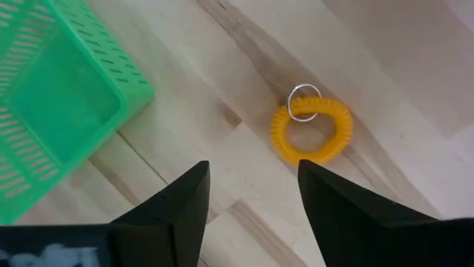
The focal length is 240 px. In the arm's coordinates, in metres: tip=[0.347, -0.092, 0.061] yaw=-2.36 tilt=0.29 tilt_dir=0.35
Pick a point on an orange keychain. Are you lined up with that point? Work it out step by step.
Orange keychain: at (311, 129)
Where the gripper would land: (274, 138)
Gap right in the image ≈ 0.024 m
Gap up in the image ≈ 0.007 m
Image right, in the arm's axes = (cos(yaw), sin(yaw)) = (cos(-2.36), sin(-2.36)) = (-0.710, -0.704)
Image up, in the arm's axes = (-sin(yaw), cos(yaw)) = (0.704, -0.710)
Move = gap right × image right + gap up × image up = 0.024 × (-0.710, -0.704) + 0.007 × (0.704, -0.710) = (-0.012, -0.022) m
Target = tip + move = (0.347, -0.092) + (-0.012, -0.022) = (0.335, -0.114) m
Length of the move = √((-0.012)² + (-0.022)²) = 0.025 m
Lined up (within 0.02 m)? 0.025 ≥ 0.02, so no
